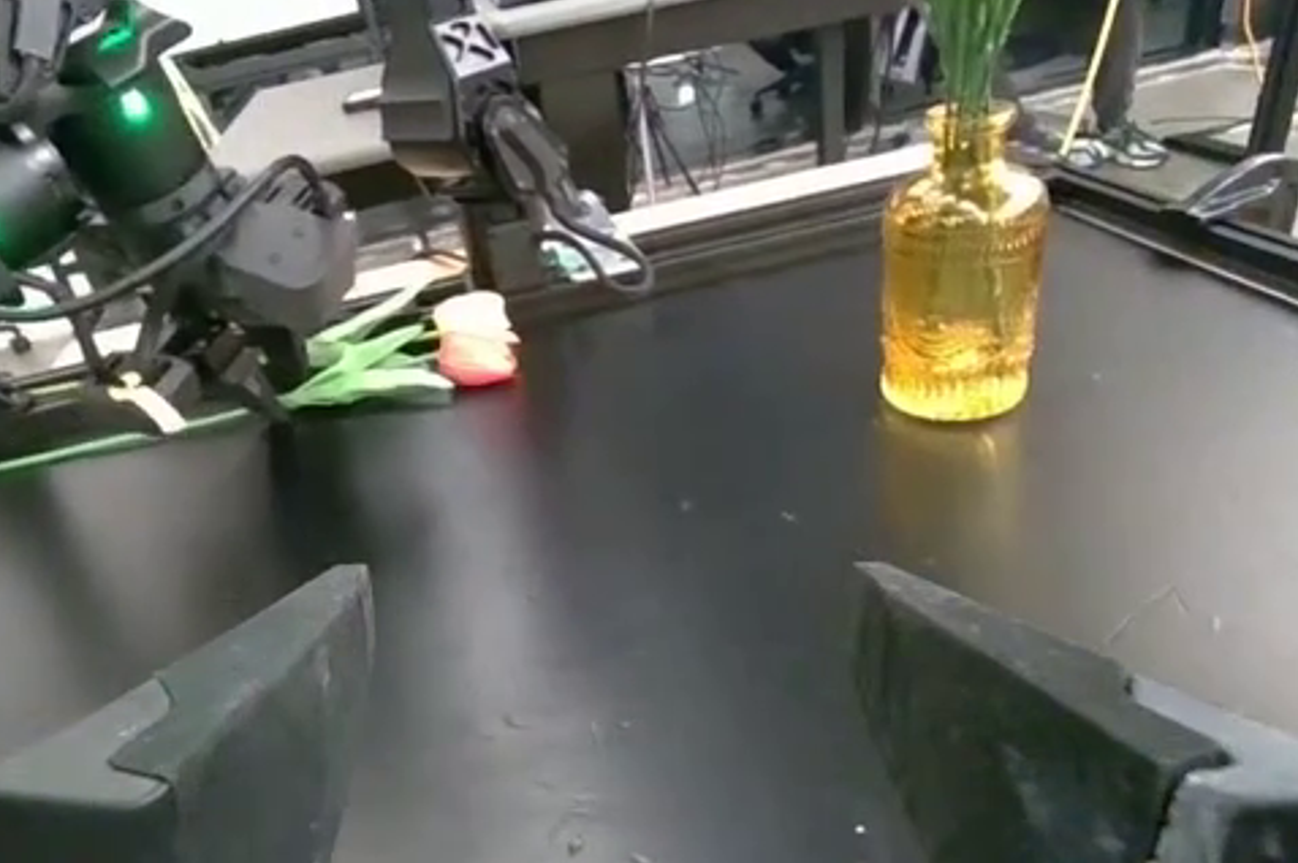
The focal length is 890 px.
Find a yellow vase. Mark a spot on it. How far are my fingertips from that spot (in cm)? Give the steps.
Where the fingertips would meet: at (630, 606), depth ≈ 10.9 cm
Yellow vase: at (965, 221), depth ≈ 35.5 cm
Forward = object depth - fingertip depth = 35.5 - 10.9 = 24.6 cm
Right of the fingertips ≈ 15.9 cm
Down from the fingertips ≈ -11.3 cm
Total distance = √(forward² + right² + down²) = √(24.6² + 15.9² + (-11.3)²) = 31.4 cm
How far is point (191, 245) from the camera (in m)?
0.387
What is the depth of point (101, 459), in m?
0.527
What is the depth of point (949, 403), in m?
0.393
